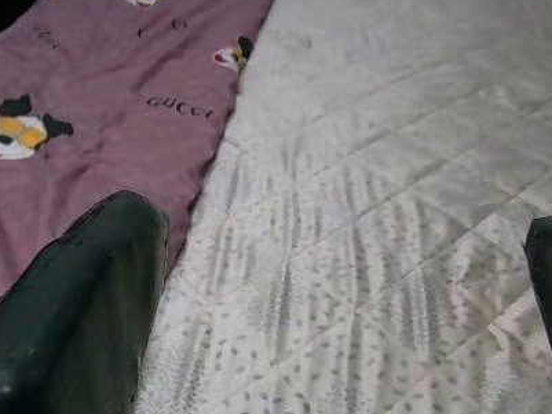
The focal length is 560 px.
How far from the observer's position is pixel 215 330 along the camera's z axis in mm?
519

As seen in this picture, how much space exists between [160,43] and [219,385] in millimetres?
603

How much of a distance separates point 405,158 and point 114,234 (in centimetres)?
67.2

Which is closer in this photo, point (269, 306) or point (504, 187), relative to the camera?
point (269, 306)

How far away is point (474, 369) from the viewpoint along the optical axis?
487 mm

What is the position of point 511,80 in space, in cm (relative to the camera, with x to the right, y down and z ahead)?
(38.4, -20.6, 88.6)

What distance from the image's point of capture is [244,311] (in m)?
0.54

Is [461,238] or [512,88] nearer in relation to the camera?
[461,238]

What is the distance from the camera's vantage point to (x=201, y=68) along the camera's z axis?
2.761 feet

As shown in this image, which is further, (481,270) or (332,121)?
(332,121)

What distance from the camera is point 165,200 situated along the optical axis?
2.048ft

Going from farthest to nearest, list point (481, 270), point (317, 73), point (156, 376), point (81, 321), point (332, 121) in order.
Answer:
point (317, 73) > point (332, 121) > point (481, 270) > point (156, 376) > point (81, 321)

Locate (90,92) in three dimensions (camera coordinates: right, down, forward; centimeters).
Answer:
(-26.2, -16.1, 79.9)

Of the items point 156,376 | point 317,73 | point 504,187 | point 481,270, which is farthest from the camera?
point 317,73

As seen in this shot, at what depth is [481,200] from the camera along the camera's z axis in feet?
2.17

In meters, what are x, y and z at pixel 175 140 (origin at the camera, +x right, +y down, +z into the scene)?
(-0.126, -0.084, 0.712)

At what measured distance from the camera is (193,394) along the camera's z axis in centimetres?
47.1

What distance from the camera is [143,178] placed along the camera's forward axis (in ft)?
2.15

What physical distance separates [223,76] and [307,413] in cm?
52.9

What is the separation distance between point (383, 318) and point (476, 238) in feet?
0.53

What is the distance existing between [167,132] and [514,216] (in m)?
0.44

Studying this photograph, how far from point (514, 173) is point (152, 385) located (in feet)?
1.65

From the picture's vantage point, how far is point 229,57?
0.87m
